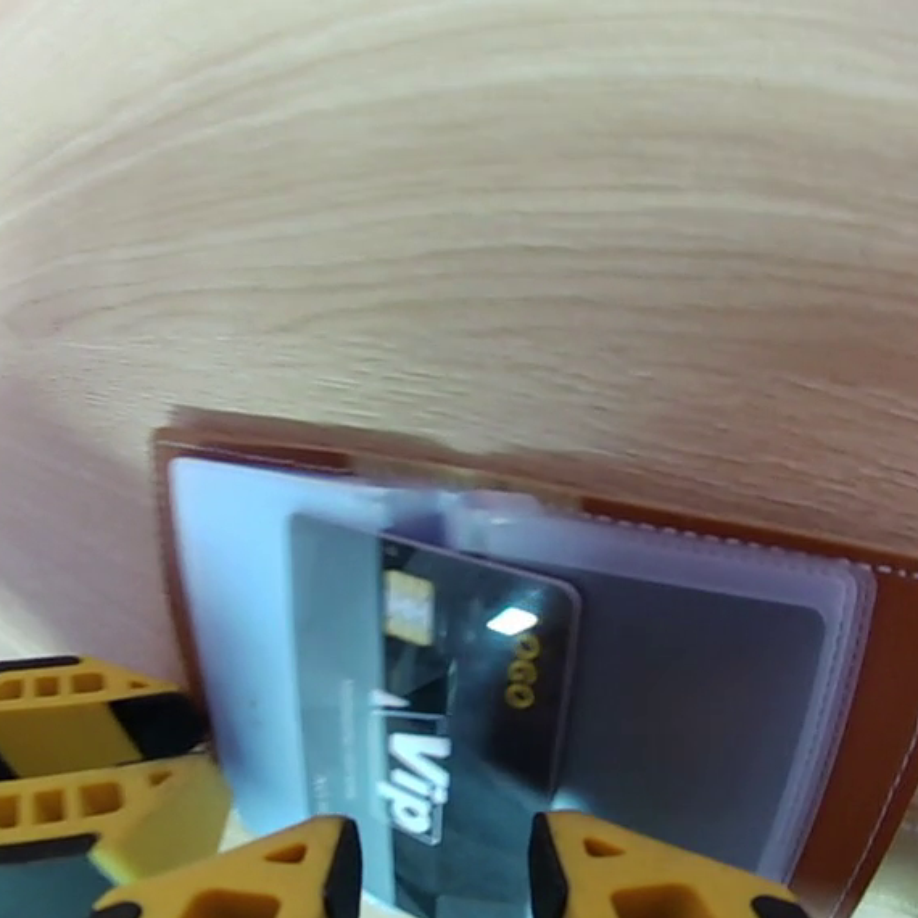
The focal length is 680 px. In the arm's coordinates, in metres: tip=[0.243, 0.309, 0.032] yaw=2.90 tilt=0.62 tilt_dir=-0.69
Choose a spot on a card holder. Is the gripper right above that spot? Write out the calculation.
Card holder: pixel (907, 661)
Where the gripper would land: (506, 785)
Gap right in the image ≈ 0.058 m
Gap up in the image ≈ 0.031 m
Image right, in the arm's axes = (cos(yaw), sin(yaw)) = (cos(2.90), sin(2.90)) = (-0.971, 0.239)
Image up, in the arm's axes = (-sin(yaw), cos(yaw)) = (-0.239, -0.971)
Move = gap right × image right + gap up × image up = 0.058 × (-0.971, 0.239) + 0.031 × (-0.239, -0.971) = (-0.064, -0.016) m
New position = tip + move = (0.243, 0.309) + (-0.064, -0.016) = (0.179, 0.293) m
Length of the move = √((-0.064)² + (-0.016)²) = 0.066 m
Lined up (within 0.02 m)? 0.066 ≥ 0.02, so no
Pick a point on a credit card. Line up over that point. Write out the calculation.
Credit card: pixel (461, 645)
Where the gripper would land: (506, 785)
Gap right in the image ≈ -0.008 m
Gap up in the image ≈ 0.025 m
Image right, in the arm's axes = (cos(yaw), sin(yaw)) = (cos(2.90), sin(2.90)) = (-0.971, 0.239)
Image up, in the arm's axes = (-sin(yaw), cos(yaw)) = (-0.239, -0.971)
Move = gap right × image right + gap up × image up = -0.008 × (-0.971, 0.239) + 0.025 × (-0.239, -0.971) = (0.002, -0.026) m
New position = tip + move = (0.243, 0.309) + (0.002, -0.026) = (0.245, 0.283) m
Length of the move = √(0.002² + (-0.026)²) = 0.026 m
Lined up before the move (within 0.02 m)? 0.026 ≥ 0.02, so no
